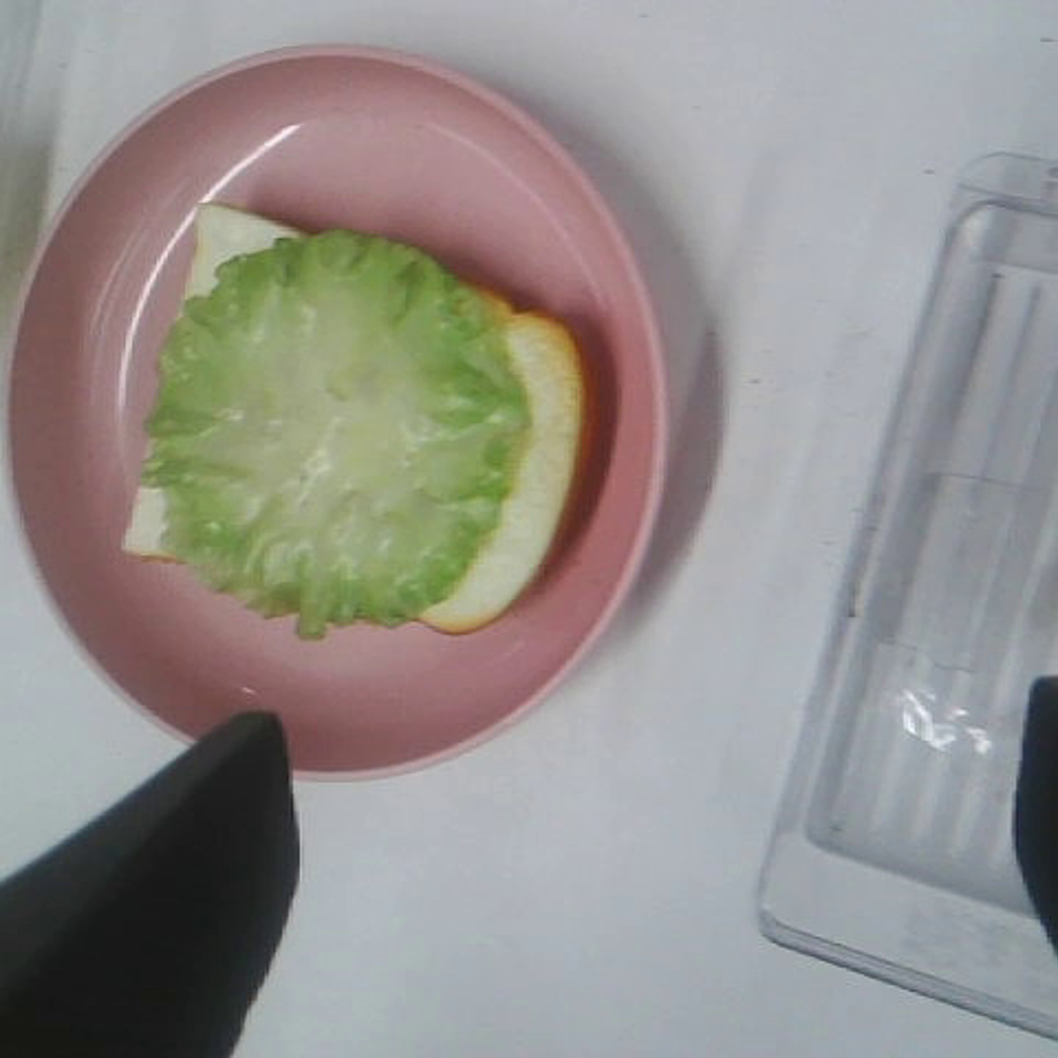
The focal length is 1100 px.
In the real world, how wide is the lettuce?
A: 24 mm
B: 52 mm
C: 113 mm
C
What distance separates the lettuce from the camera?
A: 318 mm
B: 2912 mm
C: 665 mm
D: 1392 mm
A
